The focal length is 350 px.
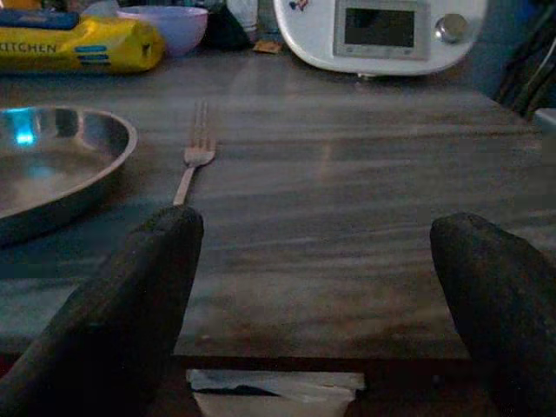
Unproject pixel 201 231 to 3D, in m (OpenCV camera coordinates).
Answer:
(-0.023, 0.009, 0.105)

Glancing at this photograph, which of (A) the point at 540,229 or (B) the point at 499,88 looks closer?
(A) the point at 540,229

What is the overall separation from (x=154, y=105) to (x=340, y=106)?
7.37 inches

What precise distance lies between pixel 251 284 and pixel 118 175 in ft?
0.352

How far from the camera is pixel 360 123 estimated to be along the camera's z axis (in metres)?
0.321

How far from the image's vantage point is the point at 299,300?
142 mm

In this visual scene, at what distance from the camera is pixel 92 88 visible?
0.386 metres

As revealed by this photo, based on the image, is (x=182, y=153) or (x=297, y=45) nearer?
(x=182, y=153)

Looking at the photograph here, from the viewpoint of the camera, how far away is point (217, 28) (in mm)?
580

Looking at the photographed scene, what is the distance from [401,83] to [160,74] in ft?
1.021

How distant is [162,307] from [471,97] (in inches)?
17.38

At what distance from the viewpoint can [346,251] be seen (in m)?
0.167

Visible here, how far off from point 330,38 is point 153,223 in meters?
0.420

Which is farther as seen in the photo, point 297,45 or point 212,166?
point 297,45

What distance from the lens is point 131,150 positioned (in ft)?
0.666

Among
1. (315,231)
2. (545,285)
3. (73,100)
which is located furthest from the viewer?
(73,100)

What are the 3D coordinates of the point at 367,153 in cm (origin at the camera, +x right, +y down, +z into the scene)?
(6.9, -3.7, 26.6)

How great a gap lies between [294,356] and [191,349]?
1.45 inches

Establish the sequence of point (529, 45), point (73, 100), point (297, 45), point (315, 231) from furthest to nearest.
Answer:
point (529, 45) → point (297, 45) → point (73, 100) → point (315, 231)

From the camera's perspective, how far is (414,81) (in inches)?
18.30

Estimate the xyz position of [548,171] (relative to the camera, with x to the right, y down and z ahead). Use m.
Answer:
(0.194, -0.022, 0.248)

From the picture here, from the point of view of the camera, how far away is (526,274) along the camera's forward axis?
6.6cm

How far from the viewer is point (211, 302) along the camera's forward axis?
140mm
